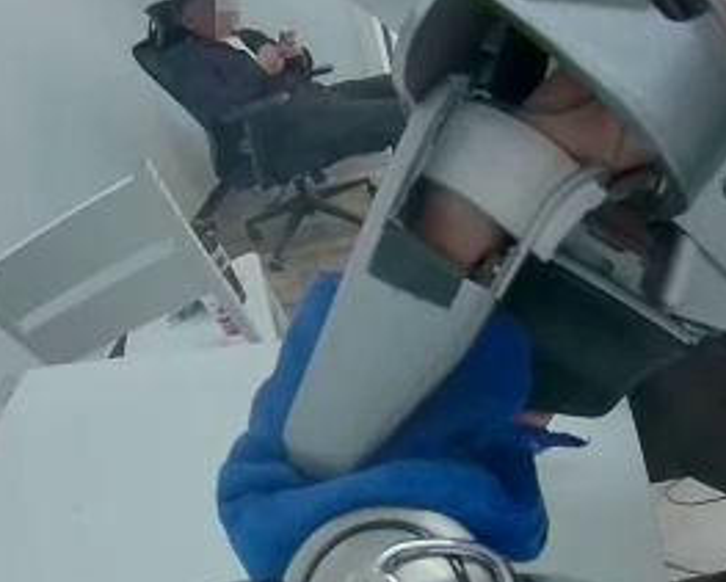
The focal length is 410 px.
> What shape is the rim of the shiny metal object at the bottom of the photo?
The rim is round.
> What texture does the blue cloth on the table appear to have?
Soft and fuzzy
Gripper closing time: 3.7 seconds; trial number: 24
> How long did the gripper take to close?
3.7 seconds
> Could you work out the distance between the blue cloth near <420, 456> and the point at <106, 453>?
11.5 inches
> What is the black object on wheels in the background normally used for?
It is normally used for sitting on, such as at a desk.
> The point at <106, 453> or the point at <470, 462>: which one is nearer the camera?
the point at <470, 462>
